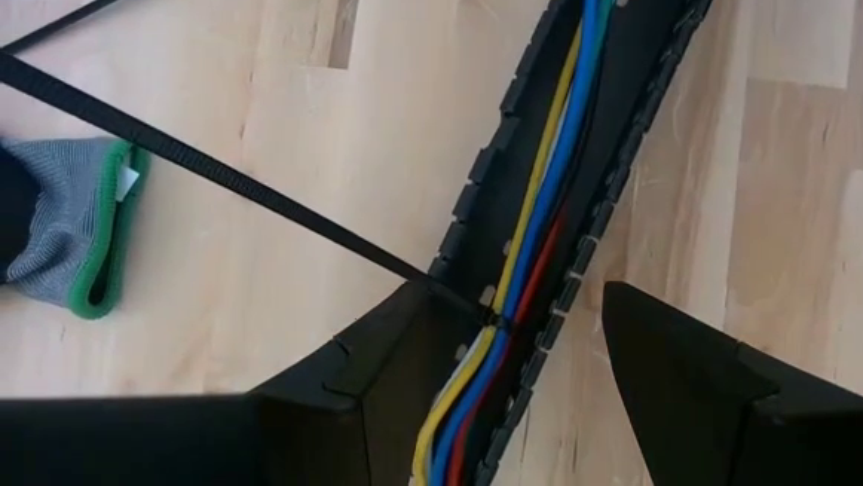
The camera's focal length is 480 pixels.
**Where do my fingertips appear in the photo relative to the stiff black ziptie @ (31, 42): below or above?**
below

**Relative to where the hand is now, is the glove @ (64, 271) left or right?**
left

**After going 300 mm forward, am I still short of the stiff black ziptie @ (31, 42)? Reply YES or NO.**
NO

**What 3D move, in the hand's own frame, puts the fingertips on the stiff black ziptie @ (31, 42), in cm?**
22.2 cm left / 5.9 cm up / 14.4 cm forward

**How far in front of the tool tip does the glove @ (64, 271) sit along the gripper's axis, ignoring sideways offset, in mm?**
85 mm

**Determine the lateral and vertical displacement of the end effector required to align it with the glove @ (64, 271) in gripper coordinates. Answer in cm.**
18.6 cm left / 3.3 cm down

